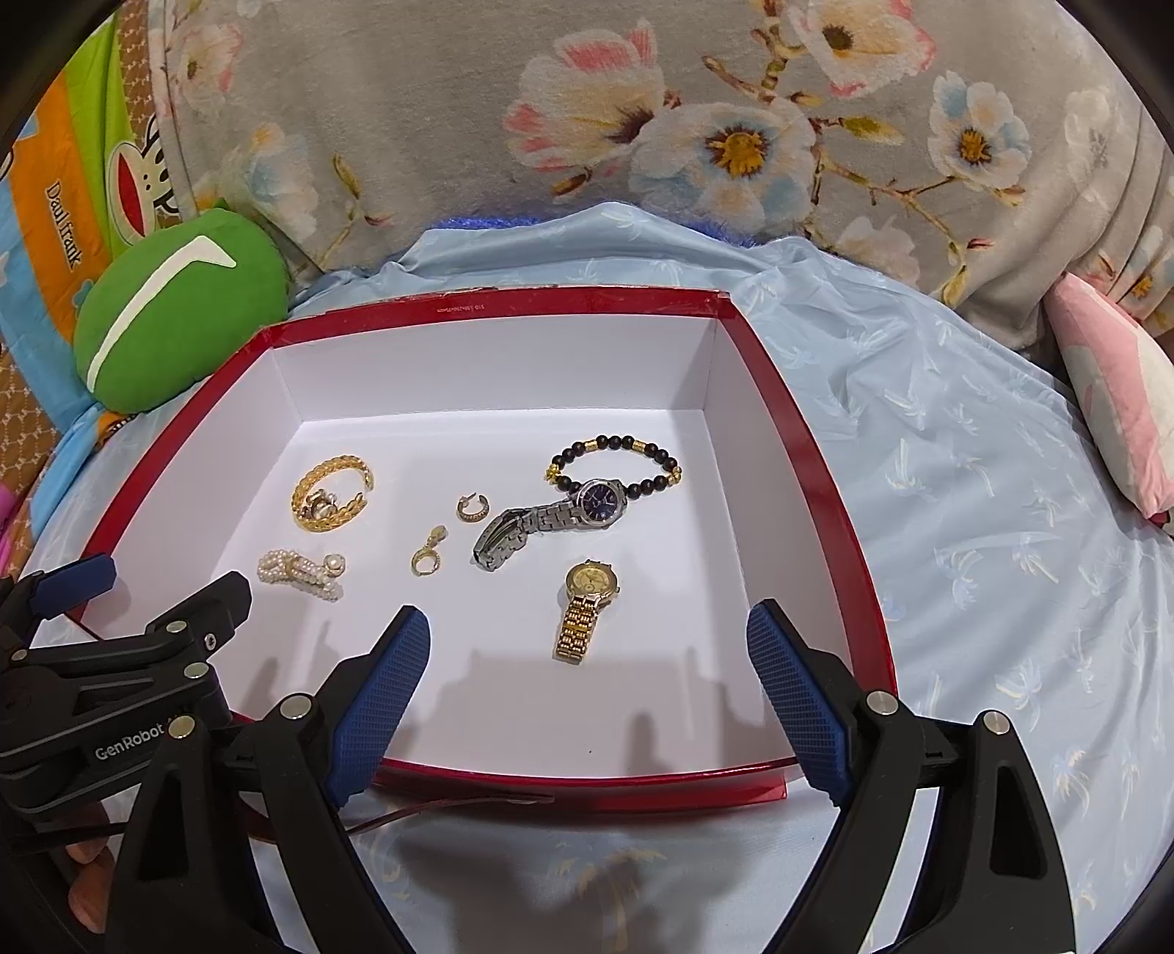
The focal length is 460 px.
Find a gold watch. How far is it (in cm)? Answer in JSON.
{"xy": [593, 584], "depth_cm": 20.1}
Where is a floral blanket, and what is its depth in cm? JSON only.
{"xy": [417, 130], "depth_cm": 37.7}
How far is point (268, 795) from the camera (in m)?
0.043
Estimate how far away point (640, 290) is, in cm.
25.1
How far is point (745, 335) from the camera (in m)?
0.216
